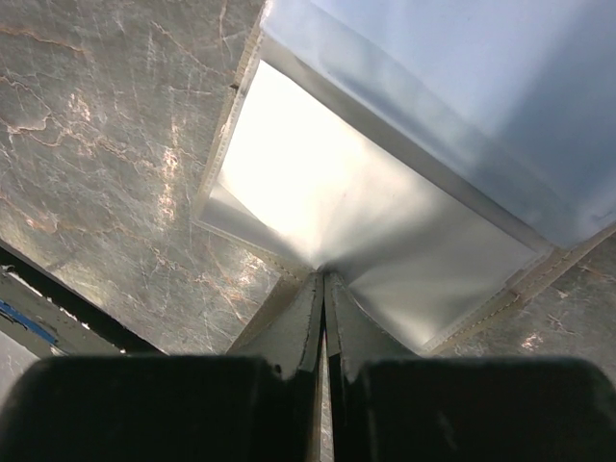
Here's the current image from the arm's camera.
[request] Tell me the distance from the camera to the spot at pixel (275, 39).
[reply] 0.113 meters.
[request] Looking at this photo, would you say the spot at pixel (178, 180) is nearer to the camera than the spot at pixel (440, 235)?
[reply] No.
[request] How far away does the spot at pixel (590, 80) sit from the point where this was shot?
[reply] 0.084 meters.
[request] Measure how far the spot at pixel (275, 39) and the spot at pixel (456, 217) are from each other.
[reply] 0.070 meters.
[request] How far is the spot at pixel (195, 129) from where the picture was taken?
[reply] 0.146 meters.
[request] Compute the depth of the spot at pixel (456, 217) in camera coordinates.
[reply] 0.114 meters.
